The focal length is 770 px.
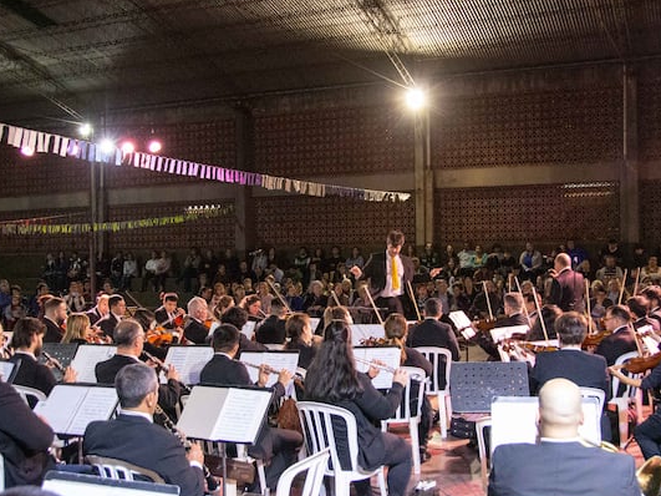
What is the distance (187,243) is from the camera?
20.7 meters

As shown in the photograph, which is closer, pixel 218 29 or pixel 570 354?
pixel 570 354

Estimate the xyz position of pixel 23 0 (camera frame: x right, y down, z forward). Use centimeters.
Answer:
(-622, -500, 1574)

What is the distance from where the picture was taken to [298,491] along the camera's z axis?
18.6 feet

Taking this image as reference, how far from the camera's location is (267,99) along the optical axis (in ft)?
63.4

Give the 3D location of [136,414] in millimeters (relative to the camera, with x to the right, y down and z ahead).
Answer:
(-904, 774, 3597)

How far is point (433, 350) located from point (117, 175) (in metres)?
16.0

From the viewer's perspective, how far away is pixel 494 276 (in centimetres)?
1461

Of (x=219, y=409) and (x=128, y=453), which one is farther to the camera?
(x=219, y=409)

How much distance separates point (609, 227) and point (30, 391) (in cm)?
1353

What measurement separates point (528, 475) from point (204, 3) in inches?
543

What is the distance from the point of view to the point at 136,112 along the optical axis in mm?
20866

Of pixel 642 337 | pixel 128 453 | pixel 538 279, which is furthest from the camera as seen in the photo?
pixel 538 279

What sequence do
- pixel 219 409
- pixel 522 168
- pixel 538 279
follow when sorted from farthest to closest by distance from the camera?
pixel 522 168 → pixel 538 279 → pixel 219 409

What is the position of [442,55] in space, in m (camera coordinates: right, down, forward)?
(2.37, -4.07, 16.26)

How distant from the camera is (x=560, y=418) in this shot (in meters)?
2.78

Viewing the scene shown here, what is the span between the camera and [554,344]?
22.9 feet

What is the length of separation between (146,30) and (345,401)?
44.0ft

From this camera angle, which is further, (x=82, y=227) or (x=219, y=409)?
(x=82, y=227)

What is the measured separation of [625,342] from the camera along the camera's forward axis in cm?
642

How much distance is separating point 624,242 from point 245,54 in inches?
358

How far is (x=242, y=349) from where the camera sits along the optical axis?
677 cm

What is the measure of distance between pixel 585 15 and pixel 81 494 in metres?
13.6
